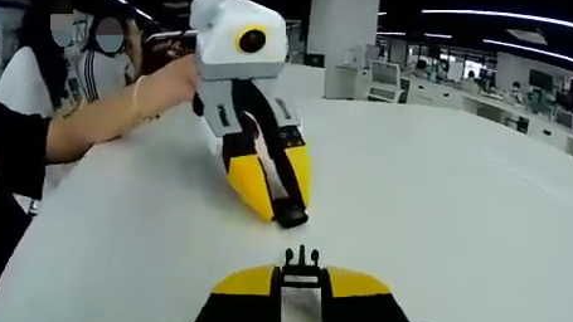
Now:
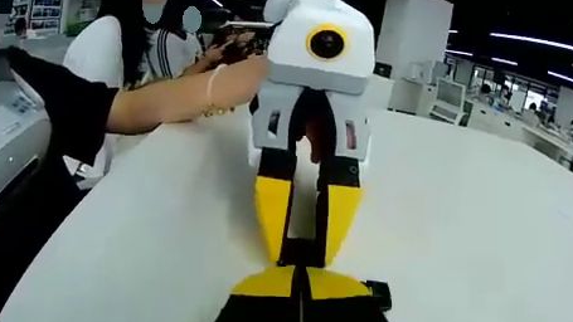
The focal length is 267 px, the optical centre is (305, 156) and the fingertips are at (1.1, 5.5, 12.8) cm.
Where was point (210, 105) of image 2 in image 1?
[137, 116]
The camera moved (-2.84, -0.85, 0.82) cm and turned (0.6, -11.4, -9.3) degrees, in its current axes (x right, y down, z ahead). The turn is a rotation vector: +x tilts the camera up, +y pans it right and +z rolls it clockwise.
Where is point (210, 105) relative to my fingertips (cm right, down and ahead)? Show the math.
Same point in image 1: (137, 116)
Lens distortion: too large to triangulate
Depth by eye ≈ 32.4 cm
Right of the camera ≈ -12.1 cm
Down from the camera ≈ -6.6 cm
From the fingertips = (right, down, depth) - fingertips = (-12.1, -6.6, 32.4) - (1.1, 5.5, 12.8) = (-13.2, -12.1, 19.6) cm
Between the fingers? no
